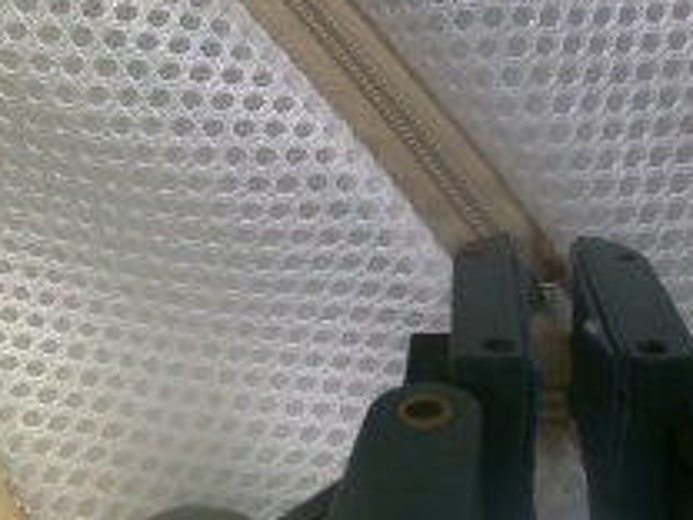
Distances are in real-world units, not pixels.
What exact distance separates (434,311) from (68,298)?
59 mm

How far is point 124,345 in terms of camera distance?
0.414 feet

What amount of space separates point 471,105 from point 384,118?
1.4cm

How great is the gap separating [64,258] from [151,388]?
0.99 inches

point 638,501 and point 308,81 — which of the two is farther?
point 308,81

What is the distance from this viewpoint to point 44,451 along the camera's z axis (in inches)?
4.81

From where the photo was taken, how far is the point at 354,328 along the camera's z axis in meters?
0.122

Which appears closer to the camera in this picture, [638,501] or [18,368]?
[638,501]

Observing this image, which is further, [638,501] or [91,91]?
[91,91]

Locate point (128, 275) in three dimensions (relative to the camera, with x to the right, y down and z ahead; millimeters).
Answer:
(-34, 2, 126)

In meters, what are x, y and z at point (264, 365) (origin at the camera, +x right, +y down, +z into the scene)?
(-0.013, 0.017, 0.125)

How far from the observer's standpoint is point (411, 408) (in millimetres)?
71

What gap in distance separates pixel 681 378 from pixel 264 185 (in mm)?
69

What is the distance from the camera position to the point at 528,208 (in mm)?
111

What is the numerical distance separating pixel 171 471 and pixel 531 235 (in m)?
0.070

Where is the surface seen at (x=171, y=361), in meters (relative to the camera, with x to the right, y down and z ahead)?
(-0.028, 0.017, 0.126)

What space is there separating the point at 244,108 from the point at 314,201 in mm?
17

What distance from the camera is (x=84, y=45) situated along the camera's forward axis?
10.8 cm

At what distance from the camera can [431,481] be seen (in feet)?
0.199

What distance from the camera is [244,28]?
0.113 m

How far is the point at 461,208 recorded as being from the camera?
0.112m
